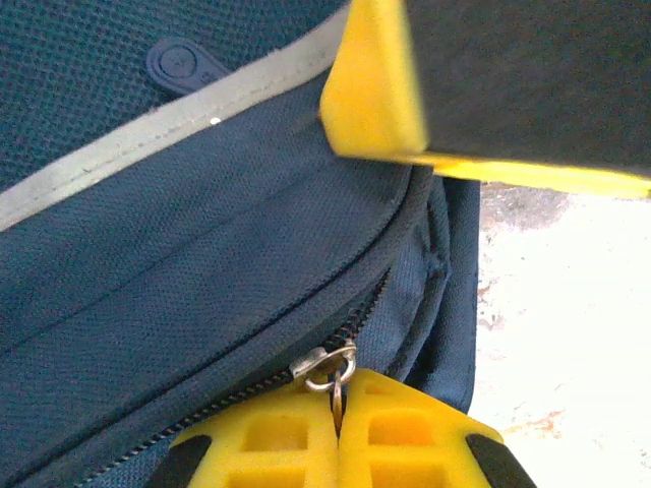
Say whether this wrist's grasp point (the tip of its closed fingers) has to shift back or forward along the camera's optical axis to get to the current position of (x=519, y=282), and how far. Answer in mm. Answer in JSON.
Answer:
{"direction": "forward", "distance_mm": 125}

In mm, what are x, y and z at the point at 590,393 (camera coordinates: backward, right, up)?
(-215, 146, -82)

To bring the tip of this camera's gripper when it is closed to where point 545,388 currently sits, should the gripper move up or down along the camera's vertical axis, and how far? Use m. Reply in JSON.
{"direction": "down", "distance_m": 0.043}

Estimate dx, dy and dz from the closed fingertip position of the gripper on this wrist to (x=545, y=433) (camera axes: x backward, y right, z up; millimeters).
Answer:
(-115, 116, -66)

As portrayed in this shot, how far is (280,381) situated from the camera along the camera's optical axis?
0.076m

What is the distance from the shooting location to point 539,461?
20.6cm

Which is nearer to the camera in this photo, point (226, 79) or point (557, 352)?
point (226, 79)

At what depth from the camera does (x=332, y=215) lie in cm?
7.8

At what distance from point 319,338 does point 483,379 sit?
6.50 inches

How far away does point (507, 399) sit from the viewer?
8.20 inches

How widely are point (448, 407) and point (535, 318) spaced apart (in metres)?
0.175

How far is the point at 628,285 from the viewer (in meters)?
0.229

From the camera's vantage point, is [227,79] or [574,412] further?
[574,412]

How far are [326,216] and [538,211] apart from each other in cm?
19.4

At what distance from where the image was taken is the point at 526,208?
0.226 m

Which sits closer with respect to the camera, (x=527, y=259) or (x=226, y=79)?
(x=226, y=79)

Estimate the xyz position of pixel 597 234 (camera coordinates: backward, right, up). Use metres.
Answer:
(-0.232, 0.161, 0.006)

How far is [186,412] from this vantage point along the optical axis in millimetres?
69

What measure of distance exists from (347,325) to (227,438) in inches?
1.16

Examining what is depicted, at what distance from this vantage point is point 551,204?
23.0 cm

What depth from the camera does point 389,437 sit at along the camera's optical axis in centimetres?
7.2

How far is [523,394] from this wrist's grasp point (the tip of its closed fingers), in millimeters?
163

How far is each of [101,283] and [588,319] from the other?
243 mm

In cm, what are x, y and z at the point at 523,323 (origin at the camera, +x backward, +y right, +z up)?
(-21.5, 10.9, -4.3)

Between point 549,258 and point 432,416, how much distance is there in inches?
7.52
